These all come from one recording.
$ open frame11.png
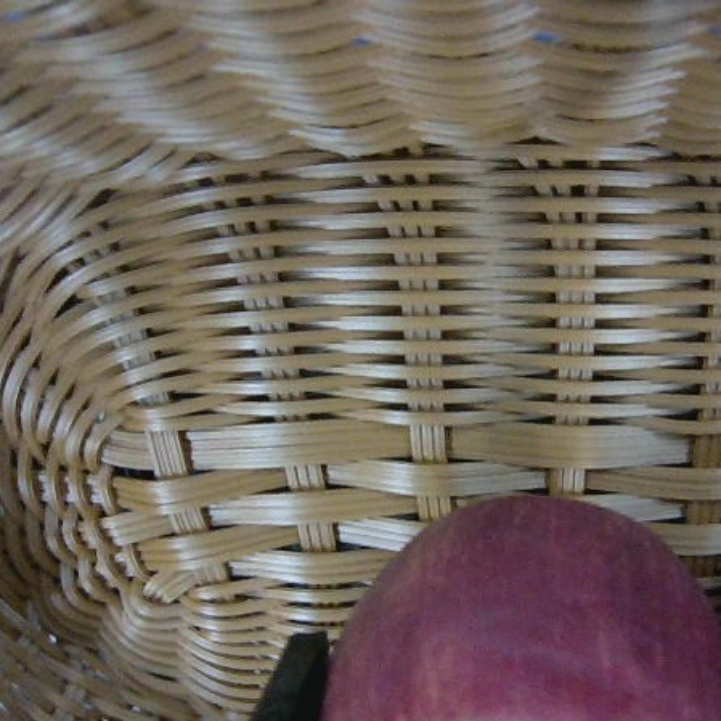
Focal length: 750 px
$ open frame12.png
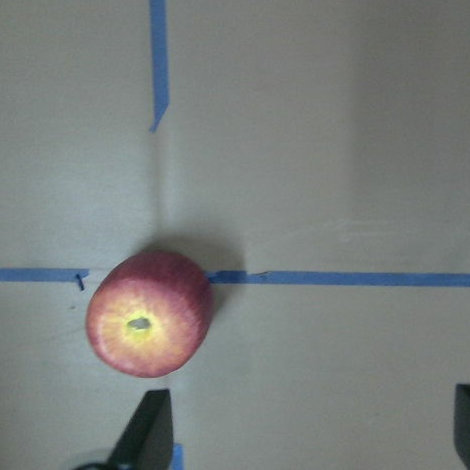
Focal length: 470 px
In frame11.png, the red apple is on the right.
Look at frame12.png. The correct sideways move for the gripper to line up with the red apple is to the left.
